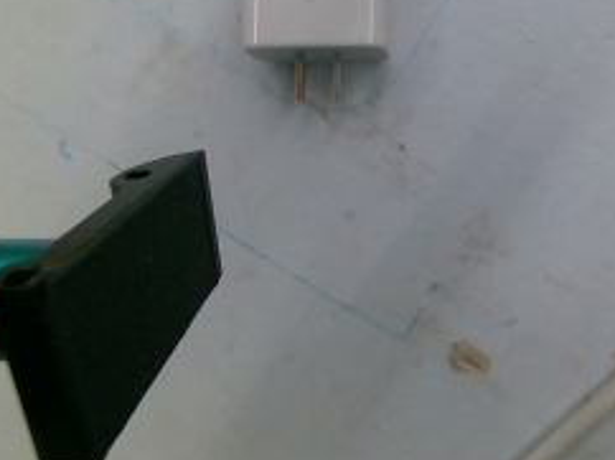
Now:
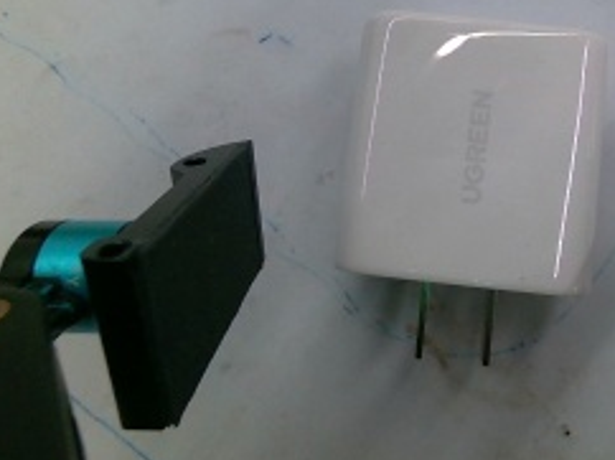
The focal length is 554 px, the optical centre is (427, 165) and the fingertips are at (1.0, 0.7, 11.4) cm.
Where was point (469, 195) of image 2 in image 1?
out of view
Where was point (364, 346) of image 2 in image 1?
[277, 112]
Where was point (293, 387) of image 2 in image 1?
[238, 140]
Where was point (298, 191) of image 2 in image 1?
[225, 26]
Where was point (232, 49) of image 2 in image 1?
out of view
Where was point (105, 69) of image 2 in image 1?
out of view
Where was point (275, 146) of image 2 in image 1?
[209, 0]
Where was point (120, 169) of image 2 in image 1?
[115, 25]
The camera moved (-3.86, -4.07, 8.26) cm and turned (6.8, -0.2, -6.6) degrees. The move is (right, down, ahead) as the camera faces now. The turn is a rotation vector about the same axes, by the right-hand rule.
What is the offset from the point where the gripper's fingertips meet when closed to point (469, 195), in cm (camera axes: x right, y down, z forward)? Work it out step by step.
Same point in image 1: out of view, so can't triangulate
Estimated depth ≈ 9.7 cm
Right of the camera = (x - centre x) · depth / focal length = (469 - 427) · 9.7 / 554 = 0.7 cm
Down from the camera = (y - centre y) · depth / focal length = (195 - 165) · 9.7 / 554 = 0.5 cm
Offset = (right, down, depth) - fingertips = (0.7, 0.5, 9.7) - (1.0, 0.7, 11.4) = (-0.3, -0.2, -1.7) cm
Between the fingers? yes
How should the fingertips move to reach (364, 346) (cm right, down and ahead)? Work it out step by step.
Same point in image 1: (277, 112)
Lens distortion: small
Without the rotation = (277, 112) rotated by (-6.8, 0.2, 6.6) degrees = (283, 161)
Disparity in y = 161 - 346 = -185 px
Pixels from centre = 161 - 165 = -4 px
Depth = (focal length · move down - pixels from centre · move ahead) / disparity = (554 · (-4.07) - (-4) · 8.26) / (-185) = (-2254.78 - (-33.04)) / (-185) = -2221.74 / (-185) = 12.0 cm
Right of the camera = (x - centre x) · depth / focal length = (364 - 427) · 12.0 / 554 = -1.4 cm
Down from the camera = (y - centre y) · depth / focal length = (346 - 165) · 12.0 / 554 = 3.9 cm
Offset = (right, down, depth) - fingertips = (-1.4, 3.9, 12.0) - (1.0, 0.7, 11.4) = (-2.4, 3.2, 0.6) cm
Between the fingers? no
